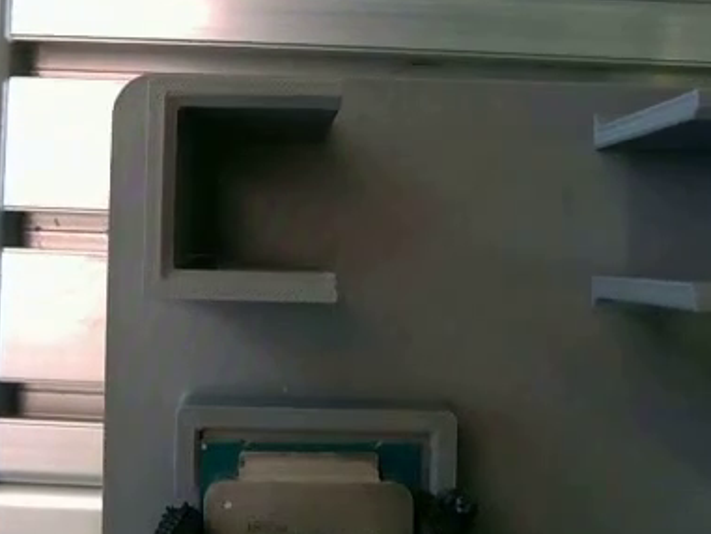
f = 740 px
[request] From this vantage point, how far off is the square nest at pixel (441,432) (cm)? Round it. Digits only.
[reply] 16
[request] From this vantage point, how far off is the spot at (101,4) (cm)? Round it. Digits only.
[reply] 16
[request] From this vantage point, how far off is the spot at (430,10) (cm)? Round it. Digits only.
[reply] 17
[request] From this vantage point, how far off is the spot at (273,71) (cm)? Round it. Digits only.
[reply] 17
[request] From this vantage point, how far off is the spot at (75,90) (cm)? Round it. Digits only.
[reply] 16
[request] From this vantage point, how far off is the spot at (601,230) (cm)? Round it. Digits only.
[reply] 17
